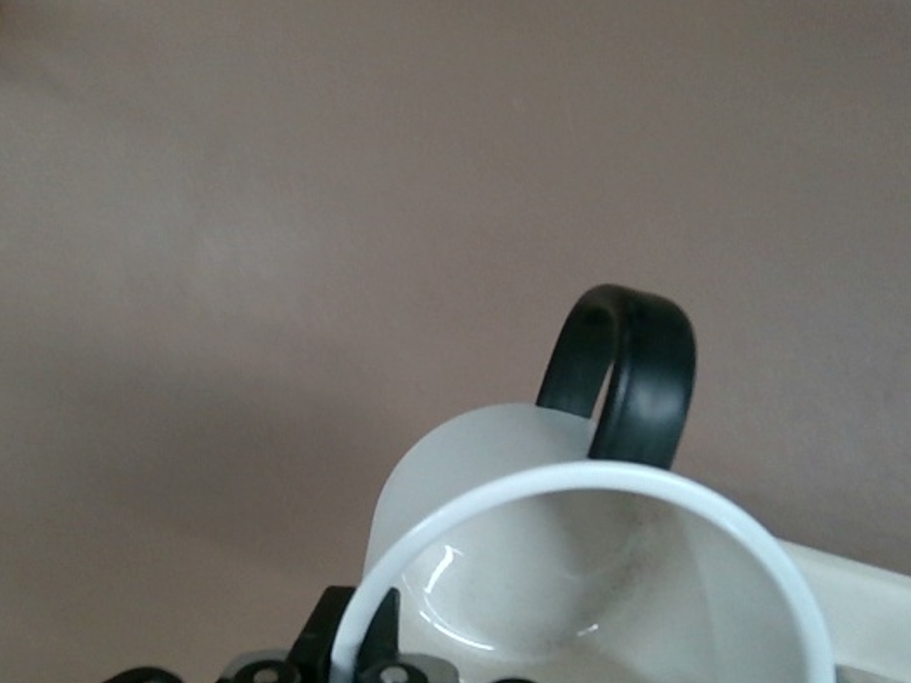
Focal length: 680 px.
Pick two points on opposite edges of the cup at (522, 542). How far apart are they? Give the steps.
Physical size ≈ 7.8 cm
Opposite edges: (371, 540), (780, 547)
Size in the image = √((780 − 371)² + (547 − 540)²) = 409 px
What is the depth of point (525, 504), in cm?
18.9
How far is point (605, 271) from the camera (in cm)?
41.4
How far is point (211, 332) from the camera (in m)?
0.45
